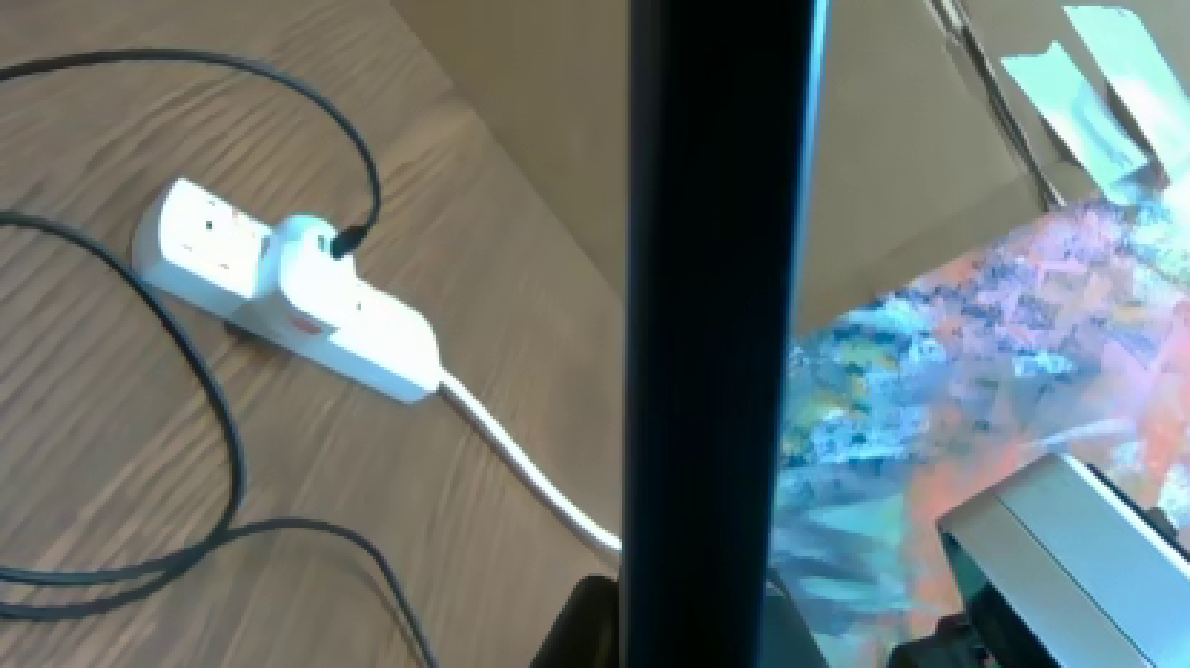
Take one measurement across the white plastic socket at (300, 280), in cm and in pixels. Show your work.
Physical size ≈ 7.0 cm
Endpoints: (273, 339), (326, 225)
Size in pixels = √((326 − 273)² + (339 − 225)²) = 126 px
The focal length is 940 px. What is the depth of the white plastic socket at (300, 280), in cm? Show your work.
Distance = focal length × physical size / size in pixels = 940 × 7.0 / 126 = 52.2 cm
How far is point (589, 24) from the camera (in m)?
0.894
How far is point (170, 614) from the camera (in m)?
0.405
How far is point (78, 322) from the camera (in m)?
0.433
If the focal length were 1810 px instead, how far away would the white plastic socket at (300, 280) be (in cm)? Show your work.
Distance = focal length × physical size / size in pixels = 1810 × 7.0 / 126 = 100.6 cm
